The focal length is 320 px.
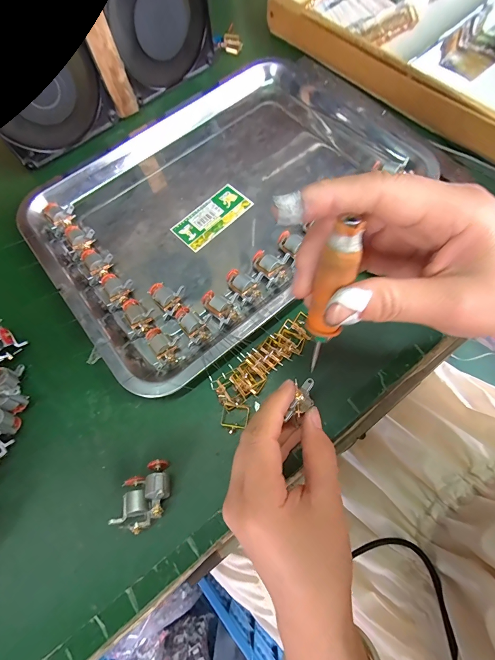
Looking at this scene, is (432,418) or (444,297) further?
(432,418)

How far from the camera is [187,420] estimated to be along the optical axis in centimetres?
24.8

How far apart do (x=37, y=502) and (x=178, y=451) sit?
0.113 m

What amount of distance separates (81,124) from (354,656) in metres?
0.508

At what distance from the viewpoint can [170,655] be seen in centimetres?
73.1

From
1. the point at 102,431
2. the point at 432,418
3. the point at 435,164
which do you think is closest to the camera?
the point at 102,431

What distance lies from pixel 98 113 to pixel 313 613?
19.01 inches

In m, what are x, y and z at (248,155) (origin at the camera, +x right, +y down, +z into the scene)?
(0.002, -0.189, 0.346)

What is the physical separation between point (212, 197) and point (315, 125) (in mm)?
144

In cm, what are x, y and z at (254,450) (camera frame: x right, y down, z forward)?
(0.4, 6.6, 17.5)

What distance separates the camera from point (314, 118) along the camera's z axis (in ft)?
1.179

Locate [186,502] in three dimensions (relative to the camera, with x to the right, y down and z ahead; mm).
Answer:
(-43, 123, 227)

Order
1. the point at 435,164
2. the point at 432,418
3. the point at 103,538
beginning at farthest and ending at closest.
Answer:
the point at 432,418, the point at 435,164, the point at 103,538

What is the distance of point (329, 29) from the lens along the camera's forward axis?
35.9 centimetres

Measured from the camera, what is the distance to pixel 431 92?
314mm

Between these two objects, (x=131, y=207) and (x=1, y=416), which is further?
(x=131, y=207)

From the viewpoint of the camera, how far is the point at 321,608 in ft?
0.536

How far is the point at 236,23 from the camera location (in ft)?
1.708

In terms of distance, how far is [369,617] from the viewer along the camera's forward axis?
0.318 meters

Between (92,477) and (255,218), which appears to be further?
(255,218)

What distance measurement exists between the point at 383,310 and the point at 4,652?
1.041 feet

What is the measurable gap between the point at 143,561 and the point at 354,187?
0.259 m

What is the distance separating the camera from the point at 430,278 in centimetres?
14.0
